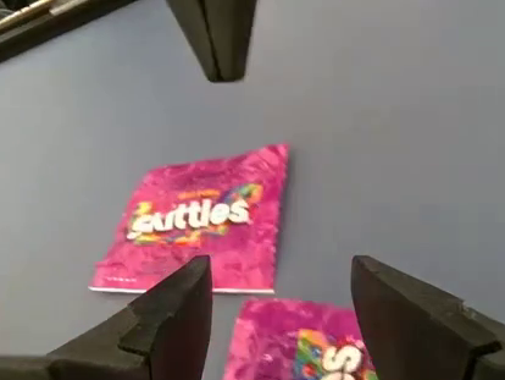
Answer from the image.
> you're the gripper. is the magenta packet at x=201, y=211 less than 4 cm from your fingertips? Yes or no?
no
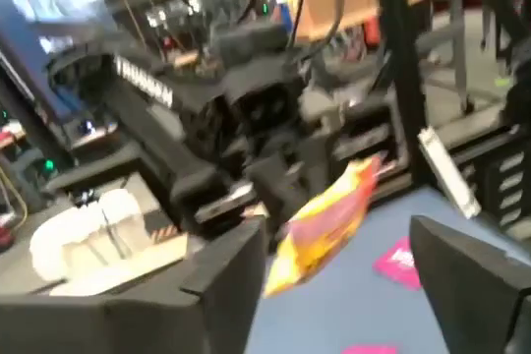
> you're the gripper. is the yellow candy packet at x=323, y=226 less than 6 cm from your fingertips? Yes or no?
yes
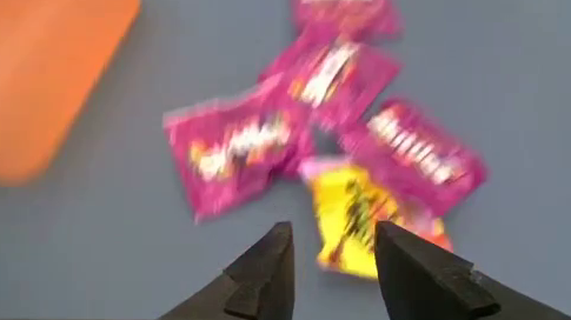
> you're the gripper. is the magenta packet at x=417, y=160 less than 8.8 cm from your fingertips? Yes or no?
no
